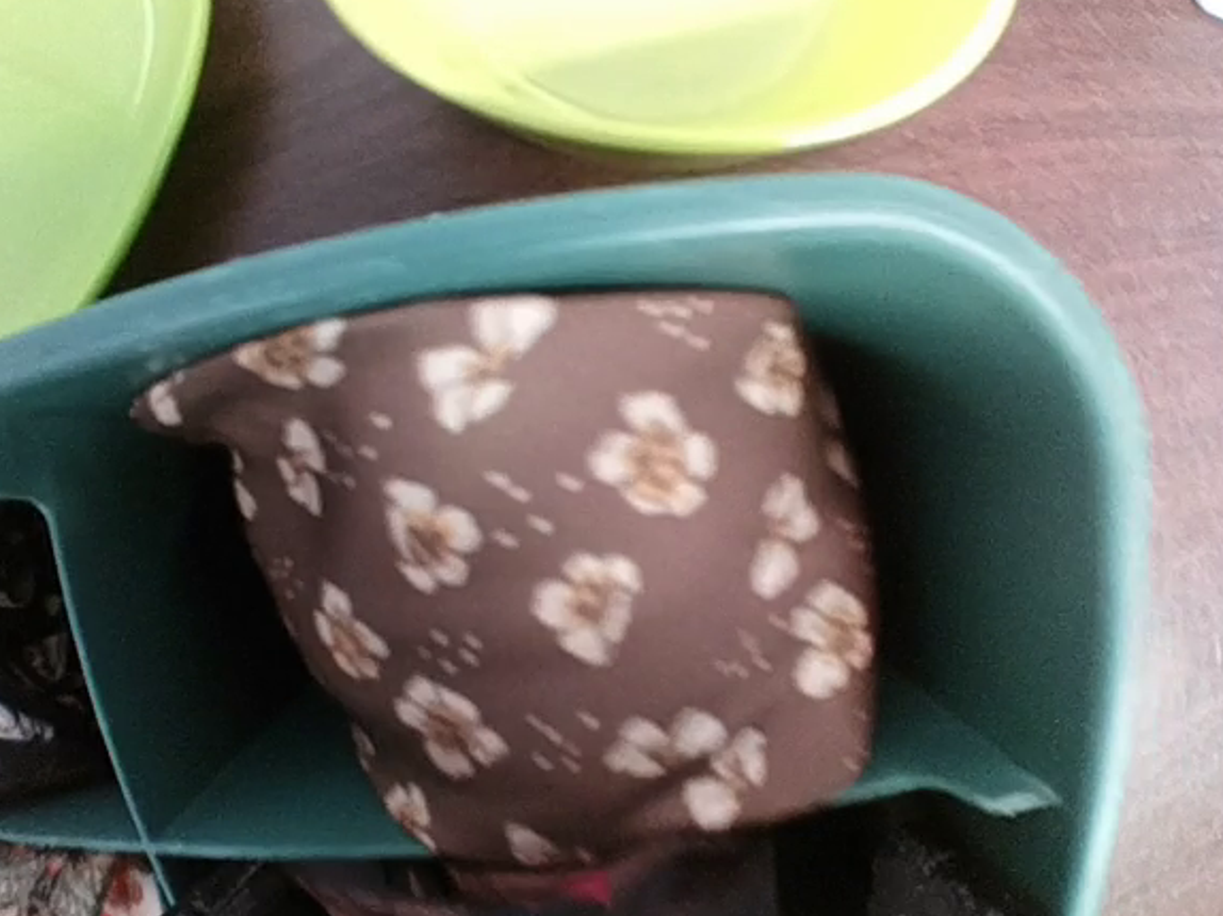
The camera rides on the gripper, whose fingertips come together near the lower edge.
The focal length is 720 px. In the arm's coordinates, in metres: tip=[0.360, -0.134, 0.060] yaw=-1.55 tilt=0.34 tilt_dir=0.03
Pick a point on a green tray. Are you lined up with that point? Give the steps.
Green tray: at (1045, 499)
Going straight down, the gripper lands at: (599, 731)
Gap right in the picture ≈ 0.046 m
Gap up in the picture ≈ 0.055 m
Picture right, in the arm's axes = (cos(yaw), sin(yaw)) = (cos(-1.55), sin(-1.55)) = (0.021, -1.000)
Picture up, in the arm's axes = (-sin(yaw), cos(yaw)) = (1.000, 0.021)
Move = gap right · picture right + gap up · picture up = 0.046 · (0.021, -1.000) + 0.055 · (1.000, 0.021) = (0.056, -0.045) m
Target = tip + move = (0.360, -0.134) + (0.056, -0.045) = (0.416, -0.179) m
Distance to move = √(0.056² + (-0.045)²) = 0.072 m
Lined up (within 0.02 m)? 0.072 ≥ 0.02, so no
